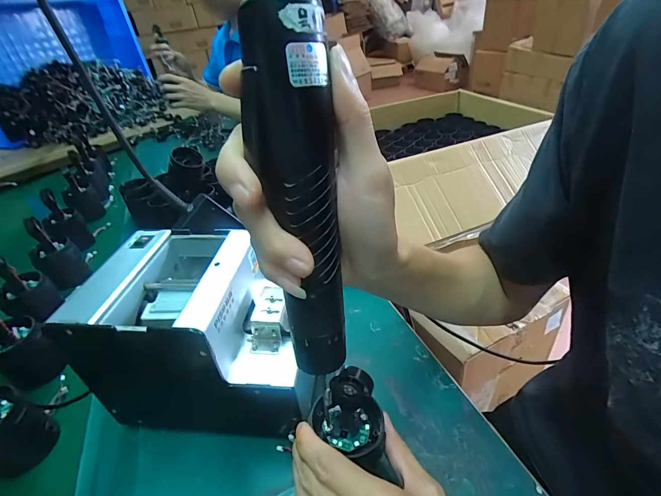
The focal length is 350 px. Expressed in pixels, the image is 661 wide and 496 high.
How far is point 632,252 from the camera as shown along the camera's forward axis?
209mm

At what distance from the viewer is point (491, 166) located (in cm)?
72.8

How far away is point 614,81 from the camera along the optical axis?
0.202 meters

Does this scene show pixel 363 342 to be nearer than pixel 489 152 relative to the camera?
Yes

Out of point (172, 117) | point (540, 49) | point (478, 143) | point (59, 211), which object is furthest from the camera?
point (540, 49)

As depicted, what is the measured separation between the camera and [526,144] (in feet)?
2.465

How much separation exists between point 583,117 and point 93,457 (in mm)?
472

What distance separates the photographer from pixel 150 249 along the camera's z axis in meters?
0.323

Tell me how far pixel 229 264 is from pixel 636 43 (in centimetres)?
30.6

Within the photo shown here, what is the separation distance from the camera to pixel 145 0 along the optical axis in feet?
7.014

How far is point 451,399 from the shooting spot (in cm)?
33.0

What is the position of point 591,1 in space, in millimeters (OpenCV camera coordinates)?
(1554, -1464, 2026)

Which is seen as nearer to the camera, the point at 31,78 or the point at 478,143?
the point at 478,143

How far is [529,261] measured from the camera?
314mm

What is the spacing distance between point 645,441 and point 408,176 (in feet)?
1.731

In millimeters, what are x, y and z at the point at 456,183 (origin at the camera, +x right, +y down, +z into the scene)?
(259, -133, 707)

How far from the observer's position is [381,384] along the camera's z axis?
35.5 cm

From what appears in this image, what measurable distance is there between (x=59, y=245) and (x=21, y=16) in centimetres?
110.8

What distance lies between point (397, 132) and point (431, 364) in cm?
82.1

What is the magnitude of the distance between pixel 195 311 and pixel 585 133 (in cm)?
29.3

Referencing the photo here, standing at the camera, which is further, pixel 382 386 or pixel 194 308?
pixel 382 386

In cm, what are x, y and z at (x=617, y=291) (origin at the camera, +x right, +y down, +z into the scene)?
(18.4, 2.8, 22.0)

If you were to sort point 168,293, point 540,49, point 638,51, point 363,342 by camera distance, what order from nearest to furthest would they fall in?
point 638,51
point 168,293
point 363,342
point 540,49
